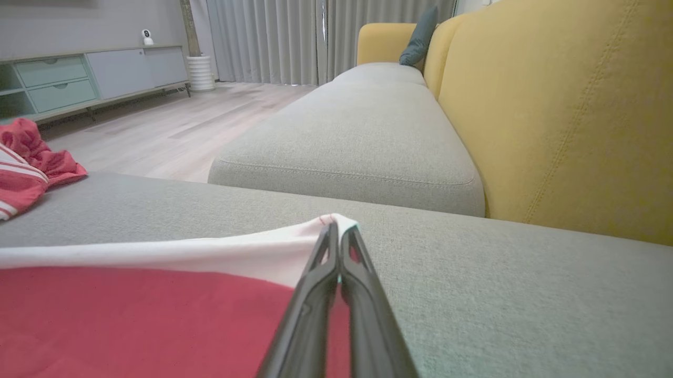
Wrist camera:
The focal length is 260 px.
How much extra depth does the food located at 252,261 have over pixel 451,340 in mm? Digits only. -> not visible
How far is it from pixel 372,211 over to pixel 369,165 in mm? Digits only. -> 196
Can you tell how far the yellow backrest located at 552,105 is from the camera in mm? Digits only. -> 343
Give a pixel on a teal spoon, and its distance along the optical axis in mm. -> not in this picture
